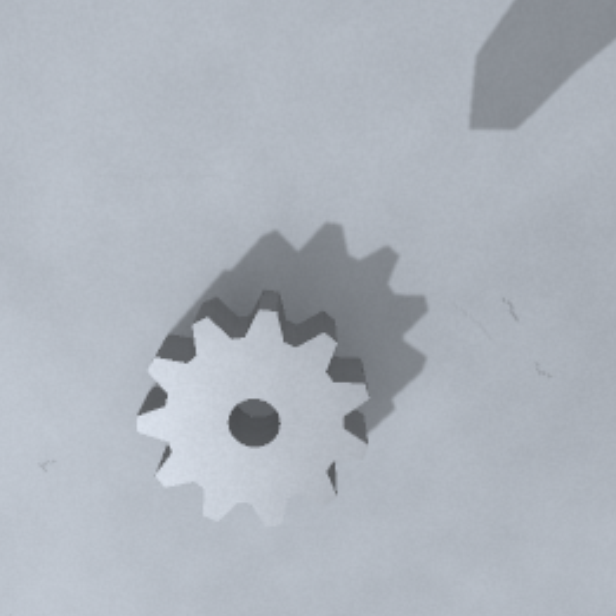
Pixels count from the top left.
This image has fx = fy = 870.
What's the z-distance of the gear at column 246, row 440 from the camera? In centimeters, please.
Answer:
17 centimeters.
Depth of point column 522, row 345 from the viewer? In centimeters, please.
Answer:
18 centimeters.
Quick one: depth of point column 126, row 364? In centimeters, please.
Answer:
18 centimeters.
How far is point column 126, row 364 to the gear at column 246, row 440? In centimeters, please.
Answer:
3 centimeters.
